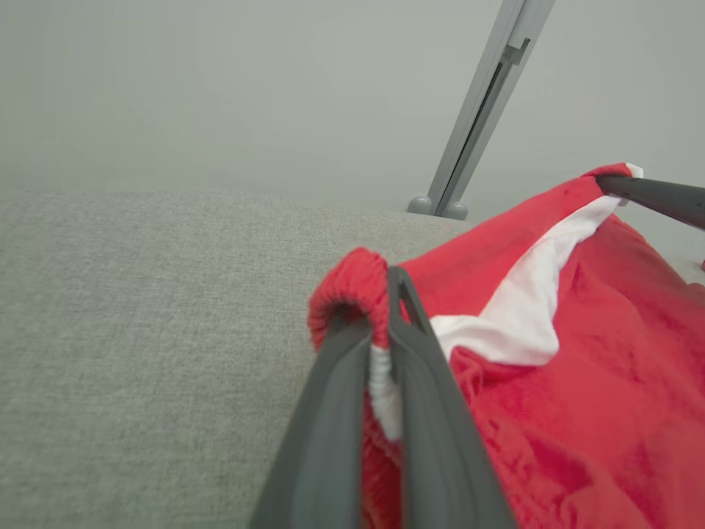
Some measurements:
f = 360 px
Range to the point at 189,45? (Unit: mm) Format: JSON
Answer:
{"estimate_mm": 440}
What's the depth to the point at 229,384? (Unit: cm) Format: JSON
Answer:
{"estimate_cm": 14.4}
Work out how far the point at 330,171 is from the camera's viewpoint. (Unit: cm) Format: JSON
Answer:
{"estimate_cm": 56.0}
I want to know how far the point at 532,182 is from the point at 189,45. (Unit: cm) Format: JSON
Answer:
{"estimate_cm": 55.2}
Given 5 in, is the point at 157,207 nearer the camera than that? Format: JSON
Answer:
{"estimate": false}
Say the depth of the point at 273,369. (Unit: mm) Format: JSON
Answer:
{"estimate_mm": 153}
